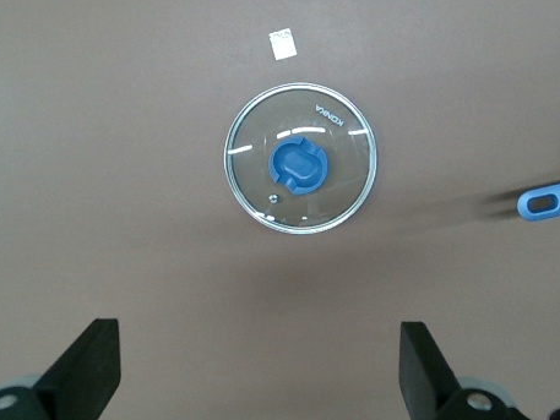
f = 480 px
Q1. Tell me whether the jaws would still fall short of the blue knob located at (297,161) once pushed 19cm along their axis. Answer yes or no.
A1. Yes.

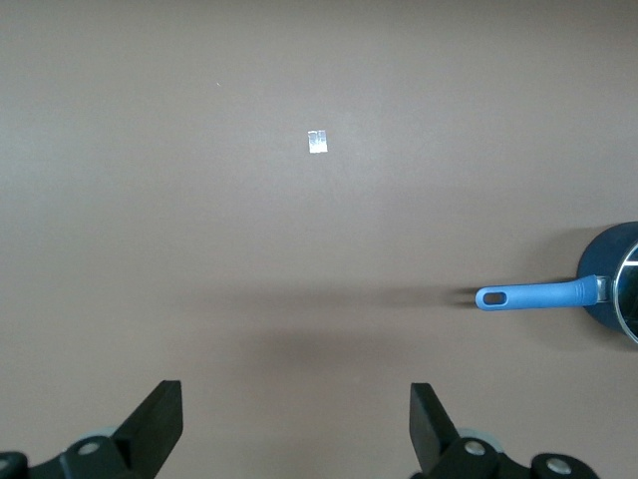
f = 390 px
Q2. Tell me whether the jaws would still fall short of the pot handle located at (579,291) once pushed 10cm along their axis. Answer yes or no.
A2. Yes.

